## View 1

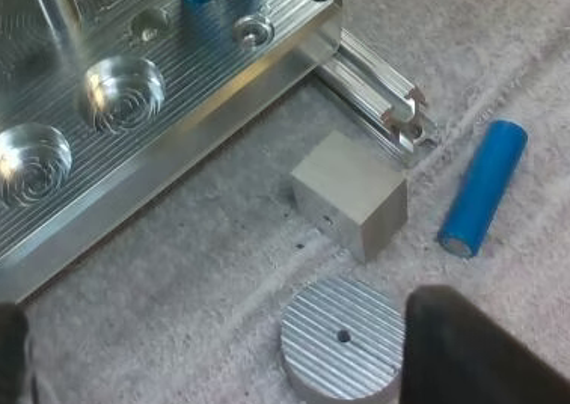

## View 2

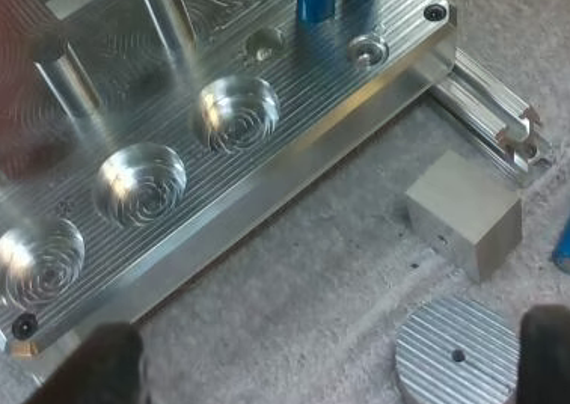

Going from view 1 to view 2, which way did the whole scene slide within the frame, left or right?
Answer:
Right.
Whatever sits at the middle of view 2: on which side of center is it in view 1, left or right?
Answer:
Left.
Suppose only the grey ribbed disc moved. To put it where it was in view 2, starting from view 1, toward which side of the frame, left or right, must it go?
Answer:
Right.
